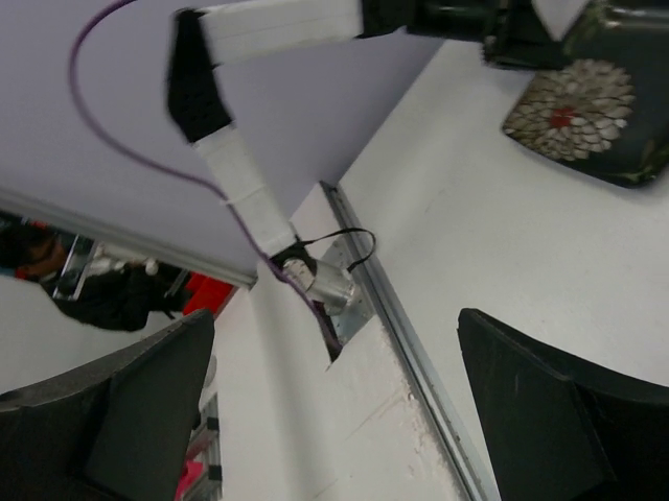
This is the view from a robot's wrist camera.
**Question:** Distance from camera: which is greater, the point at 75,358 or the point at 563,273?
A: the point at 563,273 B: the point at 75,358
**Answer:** B

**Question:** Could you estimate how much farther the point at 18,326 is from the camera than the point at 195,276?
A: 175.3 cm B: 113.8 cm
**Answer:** B

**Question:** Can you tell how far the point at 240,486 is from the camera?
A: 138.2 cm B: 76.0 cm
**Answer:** B

